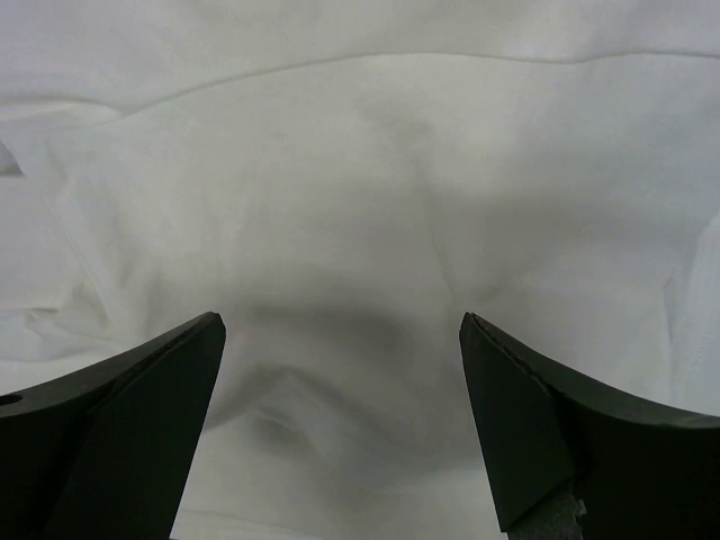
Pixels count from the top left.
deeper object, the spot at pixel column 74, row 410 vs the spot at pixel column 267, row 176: the spot at pixel column 267, row 176
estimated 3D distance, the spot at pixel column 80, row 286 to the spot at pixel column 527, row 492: 19 centimetres
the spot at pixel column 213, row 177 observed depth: 17 centimetres
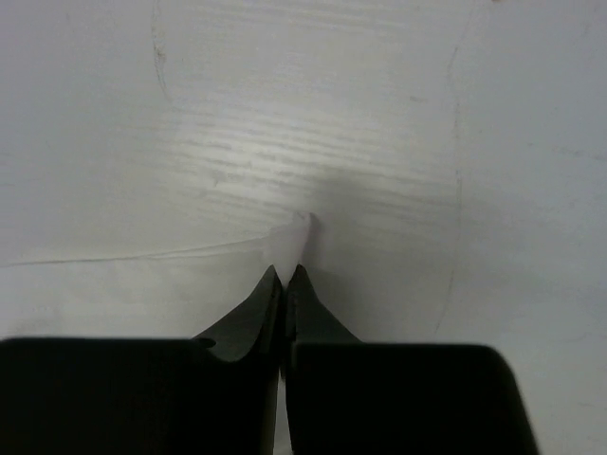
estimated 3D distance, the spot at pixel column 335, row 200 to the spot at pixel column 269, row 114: 4 centimetres
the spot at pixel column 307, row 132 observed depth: 15 centimetres
